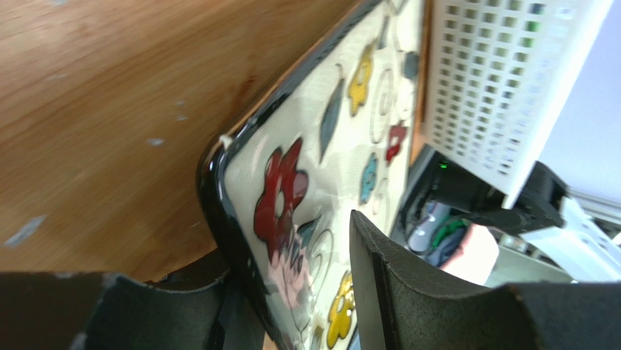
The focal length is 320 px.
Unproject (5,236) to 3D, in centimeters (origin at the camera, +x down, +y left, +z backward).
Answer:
(1.4, 7.3, -7.3)

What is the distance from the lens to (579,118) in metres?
0.579

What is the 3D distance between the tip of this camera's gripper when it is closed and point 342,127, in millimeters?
45

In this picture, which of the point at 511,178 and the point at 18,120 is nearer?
the point at 18,120

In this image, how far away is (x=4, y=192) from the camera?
7.0 cm

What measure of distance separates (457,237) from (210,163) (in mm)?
773

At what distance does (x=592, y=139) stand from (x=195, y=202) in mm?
743

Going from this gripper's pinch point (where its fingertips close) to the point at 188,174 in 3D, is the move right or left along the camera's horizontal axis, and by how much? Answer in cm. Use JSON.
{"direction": "left", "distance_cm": 4.4}

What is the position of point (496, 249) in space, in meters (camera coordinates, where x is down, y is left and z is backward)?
(0.180, -0.459, -0.793)

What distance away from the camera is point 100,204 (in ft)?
0.290

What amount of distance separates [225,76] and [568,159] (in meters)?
0.762

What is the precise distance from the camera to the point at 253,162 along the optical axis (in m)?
0.093

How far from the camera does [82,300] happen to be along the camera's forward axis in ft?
0.105

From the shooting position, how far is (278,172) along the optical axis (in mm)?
106

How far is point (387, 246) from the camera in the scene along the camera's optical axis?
0.097 metres

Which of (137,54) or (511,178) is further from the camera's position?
(511,178)

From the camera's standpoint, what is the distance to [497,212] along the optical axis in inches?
14.64

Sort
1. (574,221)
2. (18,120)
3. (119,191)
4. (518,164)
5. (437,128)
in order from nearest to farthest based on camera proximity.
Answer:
1. (18,120)
2. (119,191)
3. (518,164)
4. (437,128)
5. (574,221)

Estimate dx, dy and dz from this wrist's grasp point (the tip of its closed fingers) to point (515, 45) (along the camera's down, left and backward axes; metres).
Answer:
(-0.106, -0.134, -0.057)

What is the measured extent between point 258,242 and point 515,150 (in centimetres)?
24.7

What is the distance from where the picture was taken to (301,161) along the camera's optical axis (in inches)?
4.72

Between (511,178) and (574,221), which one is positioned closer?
(511,178)

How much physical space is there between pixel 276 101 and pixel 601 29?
2.092 ft

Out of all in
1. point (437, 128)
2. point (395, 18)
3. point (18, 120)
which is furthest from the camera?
point (437, 128)

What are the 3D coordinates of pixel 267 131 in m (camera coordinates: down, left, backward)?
(-0.014, 0.015, -0.096)

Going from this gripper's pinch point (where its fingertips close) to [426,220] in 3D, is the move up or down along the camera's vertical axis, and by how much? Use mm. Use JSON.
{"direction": "down", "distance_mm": 52}

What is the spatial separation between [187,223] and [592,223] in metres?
0.462
